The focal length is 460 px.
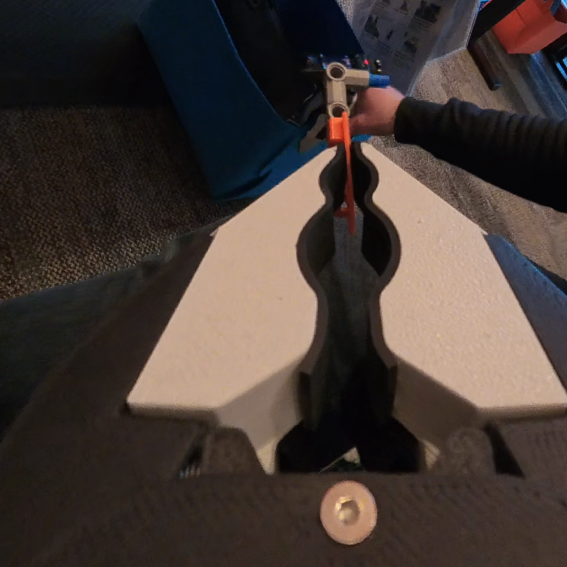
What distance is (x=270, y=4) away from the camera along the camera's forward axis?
0.791 m

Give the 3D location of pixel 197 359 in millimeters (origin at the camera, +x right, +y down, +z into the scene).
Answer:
(-12, 10, 76)

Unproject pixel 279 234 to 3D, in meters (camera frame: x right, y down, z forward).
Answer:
(0.000, -0.011, 0.096)

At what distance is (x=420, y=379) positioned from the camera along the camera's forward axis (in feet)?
0.226

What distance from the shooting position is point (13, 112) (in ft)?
2.454

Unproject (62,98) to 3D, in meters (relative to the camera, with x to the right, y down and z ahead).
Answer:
(-0.366, -0.322, 0.789)

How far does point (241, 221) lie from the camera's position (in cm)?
10.1

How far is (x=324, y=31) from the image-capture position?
0.890 meters

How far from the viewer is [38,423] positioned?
0.072 m

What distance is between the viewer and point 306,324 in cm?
7.8

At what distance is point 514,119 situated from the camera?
0.455m

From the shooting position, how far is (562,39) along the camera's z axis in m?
2.274
